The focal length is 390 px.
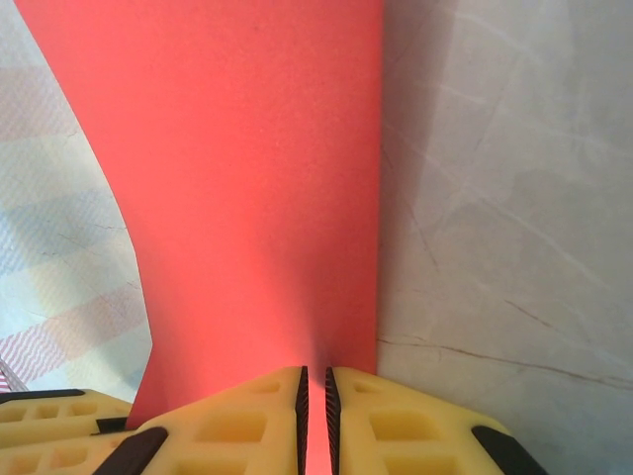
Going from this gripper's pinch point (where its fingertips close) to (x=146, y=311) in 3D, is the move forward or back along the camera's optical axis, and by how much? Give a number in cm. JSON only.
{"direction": "forward", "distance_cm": 5.5}

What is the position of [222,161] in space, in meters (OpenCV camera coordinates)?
(-0.020, -0.017, 0.088)

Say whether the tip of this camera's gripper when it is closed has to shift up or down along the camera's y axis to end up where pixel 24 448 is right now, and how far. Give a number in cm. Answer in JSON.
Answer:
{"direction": "down", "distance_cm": 3.3}

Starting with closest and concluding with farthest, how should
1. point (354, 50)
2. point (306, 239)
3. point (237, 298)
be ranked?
1. point (354, 50)
2. point (306, 239)
3. point (237, 298)

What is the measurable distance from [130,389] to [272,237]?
162mm

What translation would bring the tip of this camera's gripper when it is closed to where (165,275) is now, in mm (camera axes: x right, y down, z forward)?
(-49, -23, 35)

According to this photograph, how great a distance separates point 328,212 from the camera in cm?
7.5

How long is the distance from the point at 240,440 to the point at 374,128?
0.060 metres

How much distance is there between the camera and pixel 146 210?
4.71 inches

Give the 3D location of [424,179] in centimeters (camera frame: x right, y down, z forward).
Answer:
(1.8, -0.9, 6.1)

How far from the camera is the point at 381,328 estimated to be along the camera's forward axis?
0.256 feet

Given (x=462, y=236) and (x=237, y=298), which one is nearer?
(x=462, y=236)

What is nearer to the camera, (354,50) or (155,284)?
(354,50)

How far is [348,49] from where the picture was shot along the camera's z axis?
0.061 m

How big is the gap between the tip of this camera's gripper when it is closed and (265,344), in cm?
1.9

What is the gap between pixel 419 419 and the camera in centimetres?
6.9

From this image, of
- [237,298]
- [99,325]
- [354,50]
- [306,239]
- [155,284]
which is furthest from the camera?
[99,325]

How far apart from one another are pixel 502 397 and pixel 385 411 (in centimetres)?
2.0

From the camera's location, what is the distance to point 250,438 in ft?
0.229

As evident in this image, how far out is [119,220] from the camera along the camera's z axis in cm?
13.6

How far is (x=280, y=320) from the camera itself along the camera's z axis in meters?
0.096

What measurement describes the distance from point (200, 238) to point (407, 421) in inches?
2.69

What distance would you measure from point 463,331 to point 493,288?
0.010 meters

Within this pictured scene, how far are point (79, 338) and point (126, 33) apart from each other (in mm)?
195

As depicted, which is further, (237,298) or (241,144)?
(237,298)

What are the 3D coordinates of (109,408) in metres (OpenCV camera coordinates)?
(-0.081, 0.068, 0.155)

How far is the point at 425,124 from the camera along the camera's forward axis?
5.8cm
